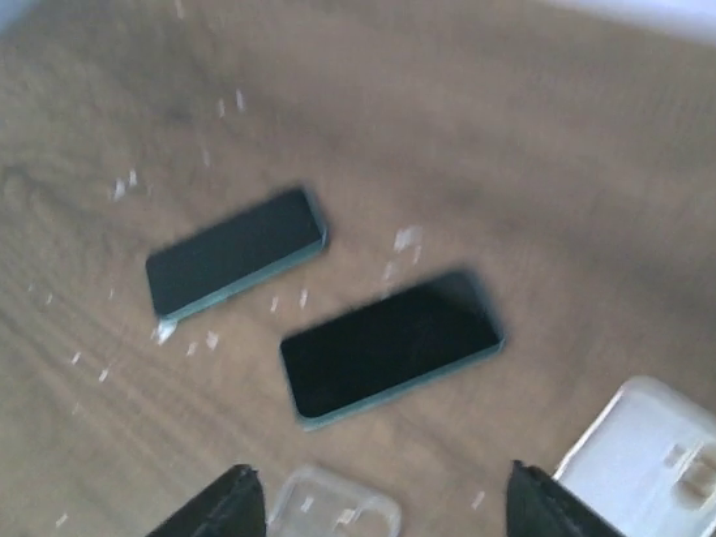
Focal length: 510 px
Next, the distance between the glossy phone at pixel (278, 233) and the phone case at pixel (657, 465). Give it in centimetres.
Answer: ~30.2 centimetres
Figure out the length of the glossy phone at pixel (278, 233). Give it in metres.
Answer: ~0.148 metres
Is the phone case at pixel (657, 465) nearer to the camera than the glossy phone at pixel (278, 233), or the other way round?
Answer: the phone case
